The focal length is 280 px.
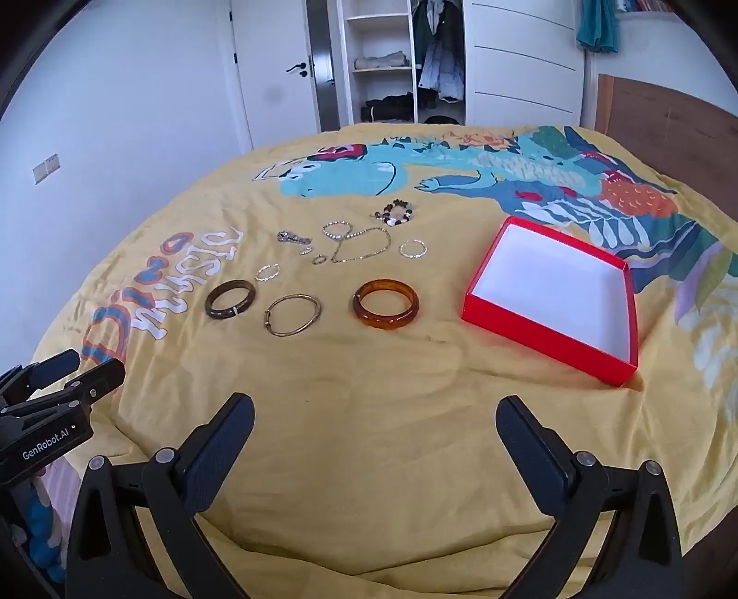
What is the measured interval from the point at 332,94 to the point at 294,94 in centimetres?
26.9

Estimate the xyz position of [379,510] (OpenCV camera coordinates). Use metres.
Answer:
(0.003, 0.143, 0.172)

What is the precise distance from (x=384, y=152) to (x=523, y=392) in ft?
2.571

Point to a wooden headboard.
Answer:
(669, 129)

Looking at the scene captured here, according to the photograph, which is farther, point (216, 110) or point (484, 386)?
point (216, 110)

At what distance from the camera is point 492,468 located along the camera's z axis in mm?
185

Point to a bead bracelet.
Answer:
[395, 213]

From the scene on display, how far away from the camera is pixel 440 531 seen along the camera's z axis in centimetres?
15.7

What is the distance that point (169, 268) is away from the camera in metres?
0.417

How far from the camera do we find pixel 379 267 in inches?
14.75

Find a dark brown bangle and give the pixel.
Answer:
(229,300)

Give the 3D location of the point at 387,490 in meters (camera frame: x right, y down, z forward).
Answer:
(0.009, 0.131, 0.182)

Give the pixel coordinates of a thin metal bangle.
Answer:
(293, 314)

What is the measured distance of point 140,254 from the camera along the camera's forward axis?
0.504 m

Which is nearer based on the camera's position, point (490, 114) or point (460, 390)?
point (460, 390)

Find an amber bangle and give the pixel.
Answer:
(386, 304)

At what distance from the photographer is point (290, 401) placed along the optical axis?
9.49 inches

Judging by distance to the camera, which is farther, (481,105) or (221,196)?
(481,105)

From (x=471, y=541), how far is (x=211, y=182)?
1.124 m

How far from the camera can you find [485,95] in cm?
114.4

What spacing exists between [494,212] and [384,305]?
299mm

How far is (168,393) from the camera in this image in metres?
0.242
